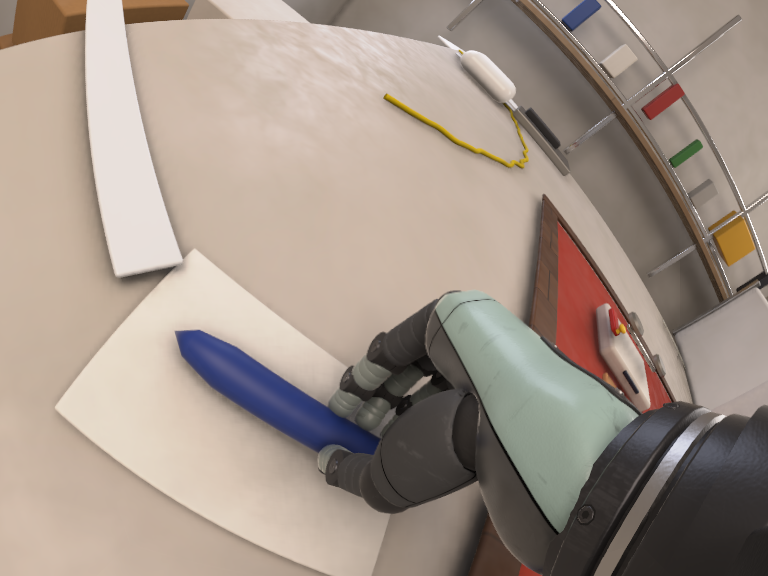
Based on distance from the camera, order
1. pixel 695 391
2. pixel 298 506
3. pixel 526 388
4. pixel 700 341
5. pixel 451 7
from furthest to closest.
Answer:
pixel 451 7 > pixel 700 341 > pixel 695 391 > pixel 298 506 > pixel 526 388

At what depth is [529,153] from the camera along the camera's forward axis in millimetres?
1005

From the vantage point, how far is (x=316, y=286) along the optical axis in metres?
0.250

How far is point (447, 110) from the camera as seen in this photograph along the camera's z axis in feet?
2.210

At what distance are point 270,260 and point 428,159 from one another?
0.316 metres

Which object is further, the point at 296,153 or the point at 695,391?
the point at 695,391

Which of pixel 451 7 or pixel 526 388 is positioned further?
pixel 451 7

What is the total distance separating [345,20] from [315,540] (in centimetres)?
262.9

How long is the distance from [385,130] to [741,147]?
94.60 inches

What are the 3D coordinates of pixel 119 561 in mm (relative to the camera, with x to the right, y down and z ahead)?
(-111, 114, 100)

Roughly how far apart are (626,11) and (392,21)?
4.563 ft

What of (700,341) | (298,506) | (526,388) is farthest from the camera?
(700,341)

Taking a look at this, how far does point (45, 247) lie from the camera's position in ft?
0.456

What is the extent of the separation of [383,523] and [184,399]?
0.129 m

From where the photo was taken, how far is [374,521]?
0.185m

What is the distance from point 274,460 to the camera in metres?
0.170

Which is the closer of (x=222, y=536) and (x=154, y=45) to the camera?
(x=222, y=536)

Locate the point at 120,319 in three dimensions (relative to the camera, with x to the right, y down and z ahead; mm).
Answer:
(-131, 16, 155)

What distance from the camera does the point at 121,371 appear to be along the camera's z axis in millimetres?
142

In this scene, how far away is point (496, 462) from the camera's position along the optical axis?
0.075m

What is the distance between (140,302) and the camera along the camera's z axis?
0.546 feet

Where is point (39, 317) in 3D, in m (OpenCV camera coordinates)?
(-0.163, 0.014, 0.125)

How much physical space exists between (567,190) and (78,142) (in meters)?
1.285
